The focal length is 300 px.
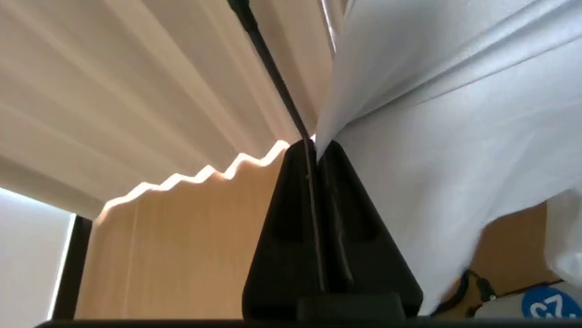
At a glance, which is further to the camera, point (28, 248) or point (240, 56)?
point (28, 248)

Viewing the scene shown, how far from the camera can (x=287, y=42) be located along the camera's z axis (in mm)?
926

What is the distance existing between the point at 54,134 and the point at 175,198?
22.21 inches

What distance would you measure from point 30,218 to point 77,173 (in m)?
0.297

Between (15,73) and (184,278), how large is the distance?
91.0cm

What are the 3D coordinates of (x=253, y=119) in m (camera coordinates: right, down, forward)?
(-0.139, -0.171, 1.160)

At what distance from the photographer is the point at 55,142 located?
1.080 m

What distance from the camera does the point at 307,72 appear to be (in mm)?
1022

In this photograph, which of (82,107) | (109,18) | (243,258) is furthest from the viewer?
(243,258)

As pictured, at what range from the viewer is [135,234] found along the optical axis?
4.804 feet

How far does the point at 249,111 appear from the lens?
3.674ft

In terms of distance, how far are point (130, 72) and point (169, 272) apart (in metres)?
0.855

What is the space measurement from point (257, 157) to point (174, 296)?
0.679m

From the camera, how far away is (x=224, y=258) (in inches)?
49.23

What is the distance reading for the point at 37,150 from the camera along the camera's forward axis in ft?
3.622

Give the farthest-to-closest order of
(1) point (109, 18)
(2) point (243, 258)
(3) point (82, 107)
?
(2) point (243, 258)
(3) point (82, 107)
(1) point (109, 18)

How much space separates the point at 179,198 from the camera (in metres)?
1.459

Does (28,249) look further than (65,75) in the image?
Yes

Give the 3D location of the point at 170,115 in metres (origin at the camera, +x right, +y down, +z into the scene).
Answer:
(-0.421, -0.171, 1.071)

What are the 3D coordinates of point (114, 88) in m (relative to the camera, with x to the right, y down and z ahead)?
(-0.539, -0.231, 0.927)

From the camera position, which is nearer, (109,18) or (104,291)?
(109,18)

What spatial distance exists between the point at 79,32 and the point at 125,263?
41.77 inches

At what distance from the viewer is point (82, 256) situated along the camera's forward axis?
4.907 feet
